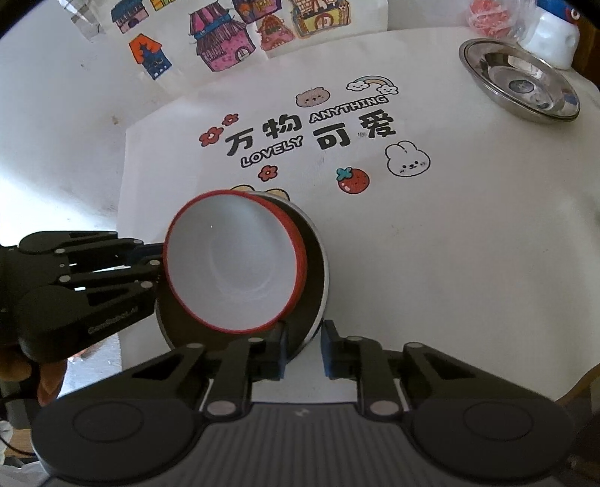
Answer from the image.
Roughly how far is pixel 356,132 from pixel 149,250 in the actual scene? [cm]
Roughly 21.2 cm
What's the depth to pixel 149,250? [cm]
Roughly 17.7 cm
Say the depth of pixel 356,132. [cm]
Roughly 24.7 cm
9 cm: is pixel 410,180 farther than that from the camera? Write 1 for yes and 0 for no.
1
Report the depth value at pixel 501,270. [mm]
Roughly 177 mm
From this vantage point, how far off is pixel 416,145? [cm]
Roughly 22.8 cm
